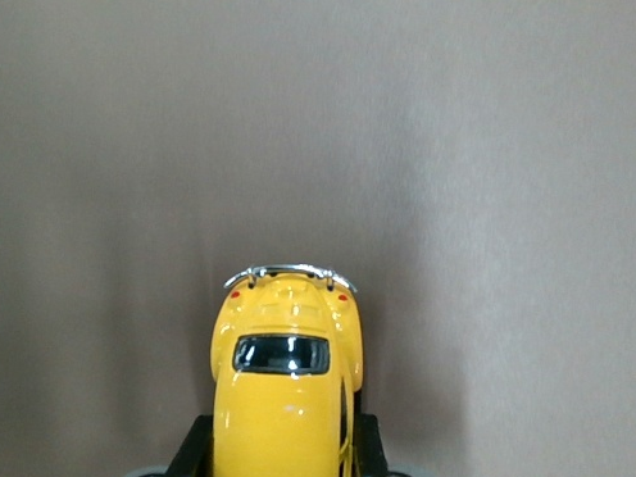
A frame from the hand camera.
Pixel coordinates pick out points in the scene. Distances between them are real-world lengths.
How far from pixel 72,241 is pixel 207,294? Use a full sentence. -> Going straight from pixel 207,294 to pixel 72,241 covers 4.7 centimeters.
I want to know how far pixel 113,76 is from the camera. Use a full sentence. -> From the look of it, pixel 113,76 is 15.7 centimeters from the camera.
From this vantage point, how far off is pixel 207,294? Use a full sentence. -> The z-distance from the camera to pixel 207,294 is 15.7 centimeters.
